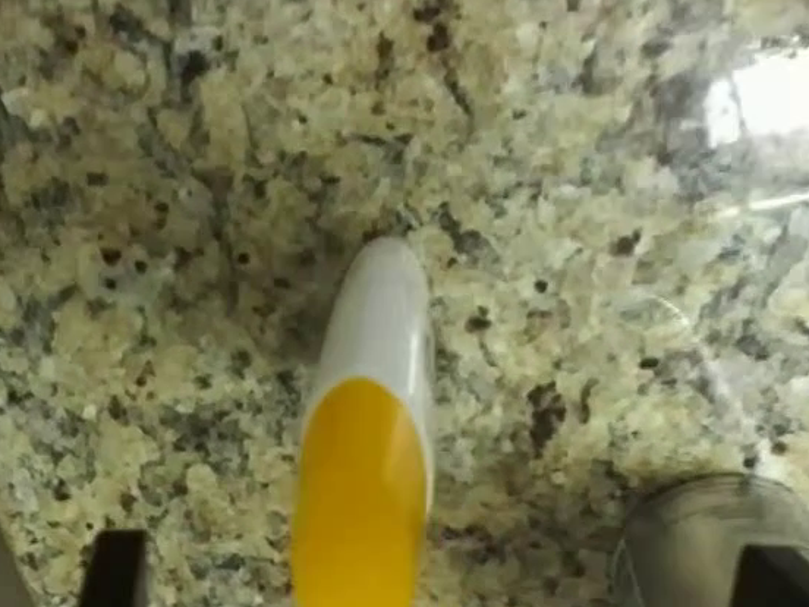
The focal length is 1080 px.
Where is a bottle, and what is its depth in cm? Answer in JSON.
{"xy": [364, 480], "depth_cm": 16.3}
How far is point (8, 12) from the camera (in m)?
0.245
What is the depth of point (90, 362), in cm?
28.2
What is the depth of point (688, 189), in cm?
23.7
